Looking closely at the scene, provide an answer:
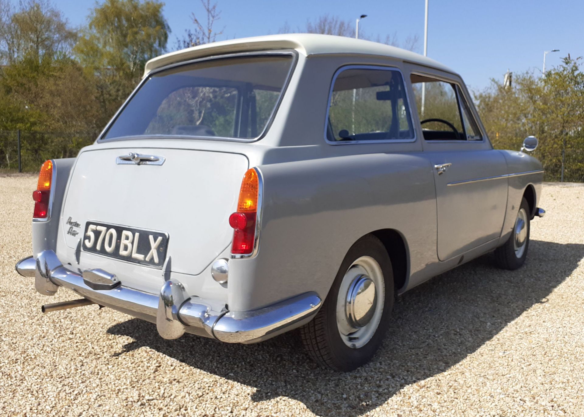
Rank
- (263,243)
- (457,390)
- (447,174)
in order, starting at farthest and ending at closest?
(447,174), (457,390), (263,243)

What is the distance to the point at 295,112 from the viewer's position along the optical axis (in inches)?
102

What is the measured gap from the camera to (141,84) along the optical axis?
3449mm

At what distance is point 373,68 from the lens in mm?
3205

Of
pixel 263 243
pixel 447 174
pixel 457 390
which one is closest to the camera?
pixel 263 243

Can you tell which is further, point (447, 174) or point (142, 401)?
point (447, 174)

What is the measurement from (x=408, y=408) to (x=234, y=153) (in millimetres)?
1528

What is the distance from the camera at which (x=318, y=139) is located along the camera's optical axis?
8.82 feet

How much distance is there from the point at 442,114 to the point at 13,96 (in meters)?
23.7

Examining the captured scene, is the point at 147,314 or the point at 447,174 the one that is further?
the point at 447,174

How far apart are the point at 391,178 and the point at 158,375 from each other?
1737mm

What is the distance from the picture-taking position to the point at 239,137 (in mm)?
2650

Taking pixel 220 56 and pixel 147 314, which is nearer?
pixel 147 314

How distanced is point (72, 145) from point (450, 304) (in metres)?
17.8

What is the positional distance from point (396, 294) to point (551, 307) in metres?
1.62

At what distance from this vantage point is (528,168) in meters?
4.90

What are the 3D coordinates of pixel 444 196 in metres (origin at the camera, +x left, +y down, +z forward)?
(-1.02, -0.08, 3.41)

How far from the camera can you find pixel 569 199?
11.9 metres

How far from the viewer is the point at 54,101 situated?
68.7ft

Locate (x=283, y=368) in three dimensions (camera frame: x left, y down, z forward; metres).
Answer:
(0.05, 0.93, 2.97)

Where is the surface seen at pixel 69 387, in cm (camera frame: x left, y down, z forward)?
(118, 95, 271)

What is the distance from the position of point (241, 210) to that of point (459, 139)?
2.64m

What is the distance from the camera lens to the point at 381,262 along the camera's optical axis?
3.00 metres
